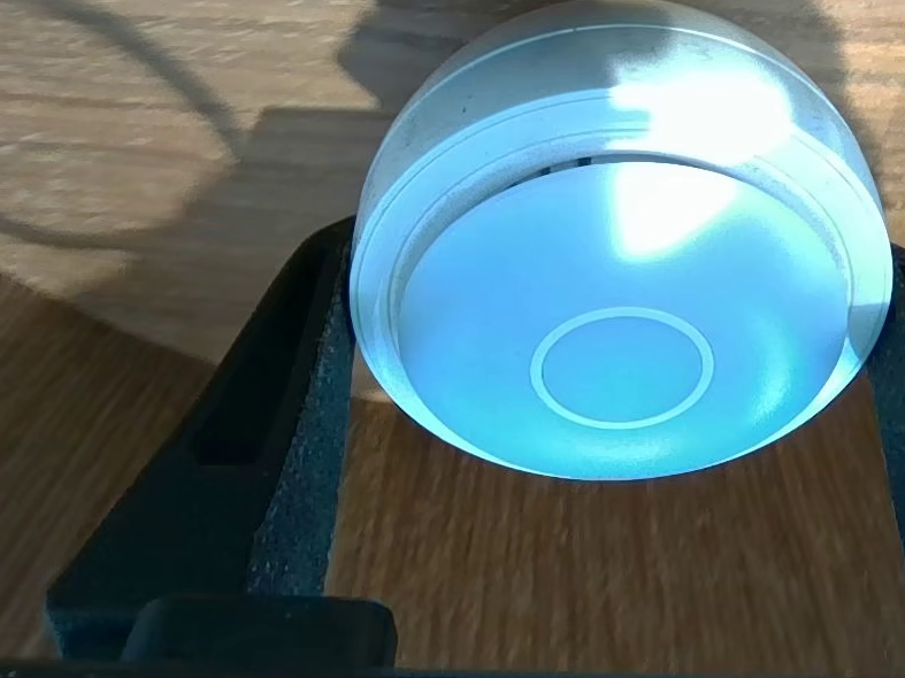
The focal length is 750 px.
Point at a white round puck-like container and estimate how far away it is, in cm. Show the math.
Pixel: (623, 262)
Edge pixels: (355, 239), (887, 239)
Apparent size = 887 - 355 = 532 px
Real size ≈ 7.5 cm
Distance = focal length · real size / apparent size = 750 · 7.5 / 532 = 10.6 cm
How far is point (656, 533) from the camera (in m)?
0.187
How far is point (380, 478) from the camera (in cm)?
20.4
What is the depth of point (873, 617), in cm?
15.3
